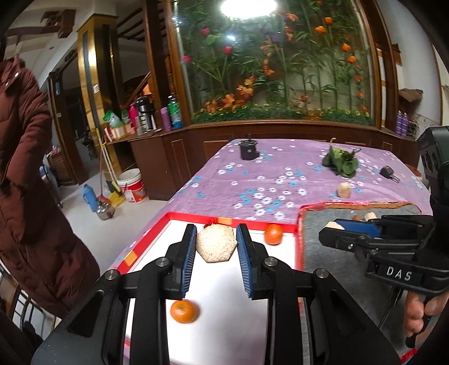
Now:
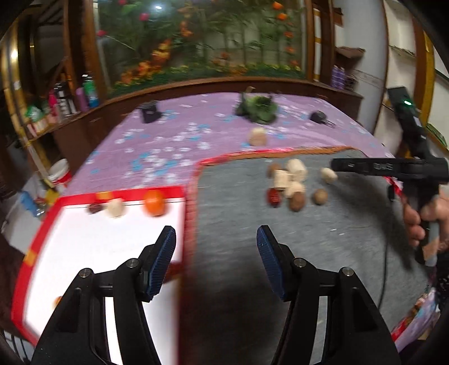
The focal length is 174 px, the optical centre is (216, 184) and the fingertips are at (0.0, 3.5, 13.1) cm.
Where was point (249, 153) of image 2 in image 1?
[339, 204]
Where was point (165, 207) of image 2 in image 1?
[281, 238]
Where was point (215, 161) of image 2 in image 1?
[314, 207]
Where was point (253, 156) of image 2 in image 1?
[342, 206]
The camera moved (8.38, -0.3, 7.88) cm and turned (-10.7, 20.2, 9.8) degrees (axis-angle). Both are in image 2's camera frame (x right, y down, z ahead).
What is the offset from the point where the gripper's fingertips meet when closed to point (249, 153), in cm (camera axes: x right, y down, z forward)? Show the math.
Same point in image 1: (339, 204)
Lens distortion: too large to triangulate
Depth by eye ≈ 30.0 cm
Right of the camera ≈ 5.9 cm
Down from the camera ≈ -5.4 cm
Offset = (right, down, depth) − fingertips = (5.9, -5.4, 30.0) − (0.0, 3.5, 13.1) = (5.9, -8.9, 16.9) cm
Is that point where the fingertips would close? no
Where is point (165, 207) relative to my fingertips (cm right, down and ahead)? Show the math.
Same point in image 1: (281, 238)
Lens distortion: too large to triangulate
Depth by eye ≈ 21.7 cm
Right of the camera ≈ -6.6 cm
Down from the camera ≈ 3.0 cm
Offset = (right, down, depth) − fingertips = (-6.6, 3.0, 21.7) − (0.0, 3.5, 13.1) = (-6.6, -0.5, 8.6) cm
Is that point where the fingertips would close? no
